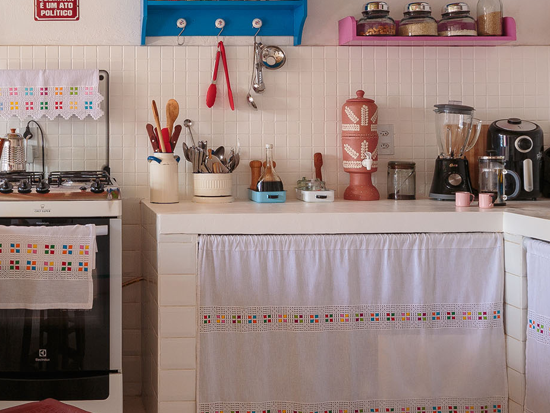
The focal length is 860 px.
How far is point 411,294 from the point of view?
10.8ft

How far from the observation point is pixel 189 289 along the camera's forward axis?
316 centimetres

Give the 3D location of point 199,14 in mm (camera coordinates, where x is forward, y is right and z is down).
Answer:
(3826, -343, -869)

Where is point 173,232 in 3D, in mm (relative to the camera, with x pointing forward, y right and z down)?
(3144, -379, 93)

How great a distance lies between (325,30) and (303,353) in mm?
1543

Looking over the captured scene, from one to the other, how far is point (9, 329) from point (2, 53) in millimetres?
1272

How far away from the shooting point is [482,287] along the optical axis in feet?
11.0

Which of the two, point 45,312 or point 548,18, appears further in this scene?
point 548,18

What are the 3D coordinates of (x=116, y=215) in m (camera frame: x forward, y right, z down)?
(3.21, -0.60, 0.03)

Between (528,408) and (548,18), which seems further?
(548,18)

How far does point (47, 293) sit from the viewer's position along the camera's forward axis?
3.12 metres

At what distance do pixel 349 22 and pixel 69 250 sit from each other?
5.41 ft

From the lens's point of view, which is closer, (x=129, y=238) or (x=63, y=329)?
(x=63, y=329)

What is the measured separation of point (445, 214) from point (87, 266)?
1.34 m

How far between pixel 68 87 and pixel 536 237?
1950mm

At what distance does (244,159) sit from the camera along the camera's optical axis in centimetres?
396

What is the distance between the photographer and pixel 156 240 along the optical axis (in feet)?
10.5

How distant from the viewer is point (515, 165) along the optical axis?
3838mm

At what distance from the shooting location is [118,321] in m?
3.27

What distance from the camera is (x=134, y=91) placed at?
3.79 meters

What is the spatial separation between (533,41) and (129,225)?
2.04 meters
